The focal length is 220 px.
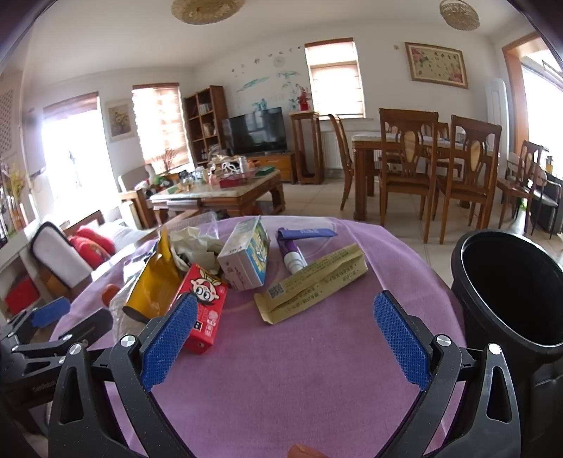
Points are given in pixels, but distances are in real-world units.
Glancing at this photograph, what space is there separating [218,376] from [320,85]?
3820 mm

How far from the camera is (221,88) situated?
3.40 m

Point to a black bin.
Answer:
(510, 292)

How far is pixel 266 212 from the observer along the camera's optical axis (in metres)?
2.20

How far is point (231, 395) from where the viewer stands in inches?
5.42

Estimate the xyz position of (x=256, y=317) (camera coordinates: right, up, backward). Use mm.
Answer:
(-28, -87, -218)

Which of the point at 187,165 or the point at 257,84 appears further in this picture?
the point at 187,165

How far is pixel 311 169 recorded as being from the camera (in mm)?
3338

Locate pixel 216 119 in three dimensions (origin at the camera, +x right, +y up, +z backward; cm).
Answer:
(-122.7, 214.7, -349.1)

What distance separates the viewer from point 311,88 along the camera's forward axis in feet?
9.63

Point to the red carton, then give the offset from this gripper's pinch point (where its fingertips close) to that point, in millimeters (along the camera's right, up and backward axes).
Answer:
(202, 307), offset (-71, -26, -45)

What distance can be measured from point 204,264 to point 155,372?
169 mm

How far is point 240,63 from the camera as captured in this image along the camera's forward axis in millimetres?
3070

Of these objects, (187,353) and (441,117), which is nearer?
(187,353)

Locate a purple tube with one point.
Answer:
[294, 254]

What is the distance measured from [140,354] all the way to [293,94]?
3875 mm

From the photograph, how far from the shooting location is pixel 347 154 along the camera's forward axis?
2085mm

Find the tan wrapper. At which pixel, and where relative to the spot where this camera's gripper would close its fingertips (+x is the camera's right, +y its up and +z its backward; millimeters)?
(310, 285), offset (27, -15, -88)

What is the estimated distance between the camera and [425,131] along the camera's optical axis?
4.233 feet

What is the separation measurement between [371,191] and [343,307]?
2552 mm

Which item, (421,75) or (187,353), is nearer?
(187,353)
